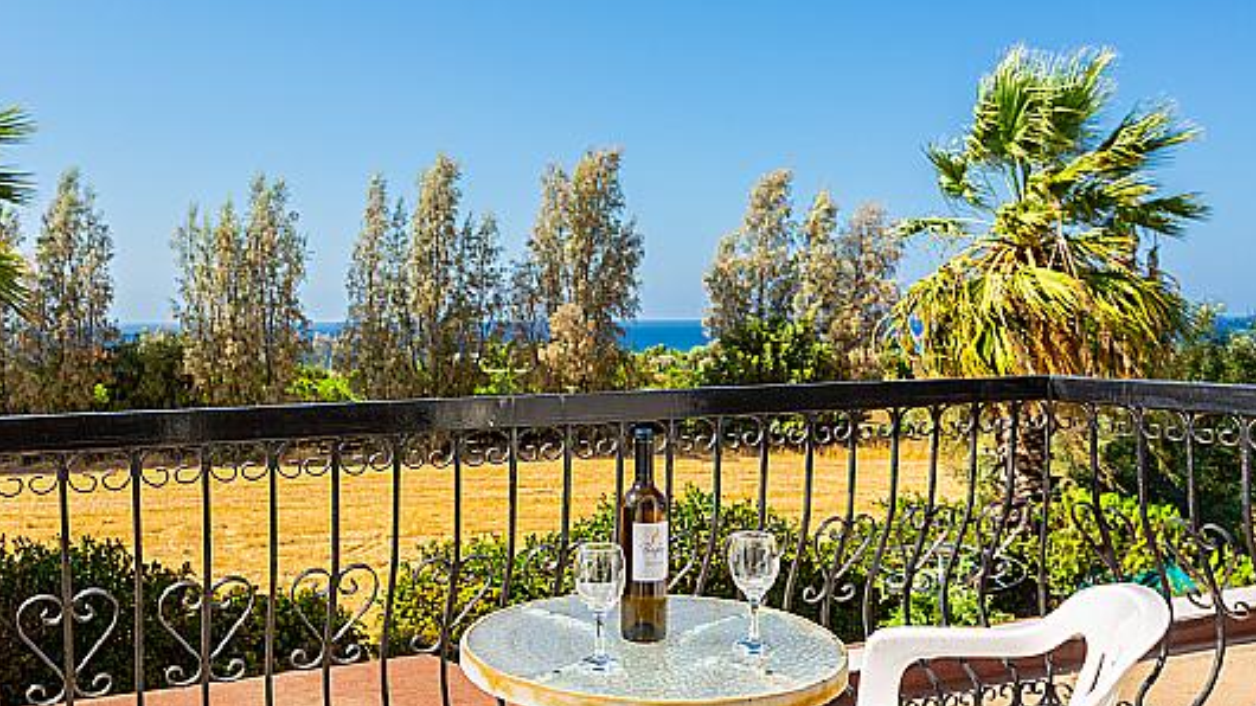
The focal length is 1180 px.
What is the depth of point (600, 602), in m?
1.923
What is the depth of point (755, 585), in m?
1.990
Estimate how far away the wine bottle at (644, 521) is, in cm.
192.7
